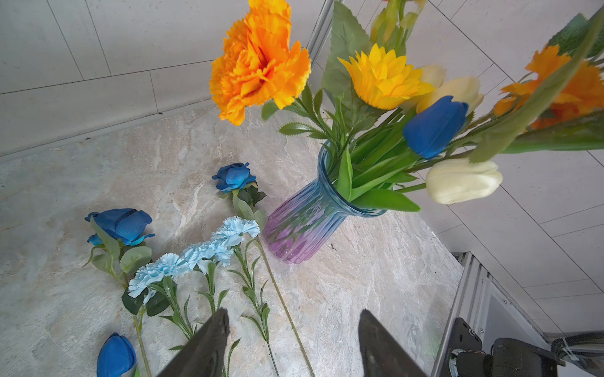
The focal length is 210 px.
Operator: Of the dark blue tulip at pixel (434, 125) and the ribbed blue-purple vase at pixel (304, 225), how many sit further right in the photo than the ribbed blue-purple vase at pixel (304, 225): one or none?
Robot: one
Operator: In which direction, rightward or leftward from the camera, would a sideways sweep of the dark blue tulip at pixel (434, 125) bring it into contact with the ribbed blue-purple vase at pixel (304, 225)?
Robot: leftward
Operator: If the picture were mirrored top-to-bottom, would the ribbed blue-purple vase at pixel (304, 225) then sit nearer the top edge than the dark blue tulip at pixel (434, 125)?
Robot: yes
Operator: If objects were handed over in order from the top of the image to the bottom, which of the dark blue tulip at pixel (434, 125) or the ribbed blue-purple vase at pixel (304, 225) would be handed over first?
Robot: the dark blue tulip
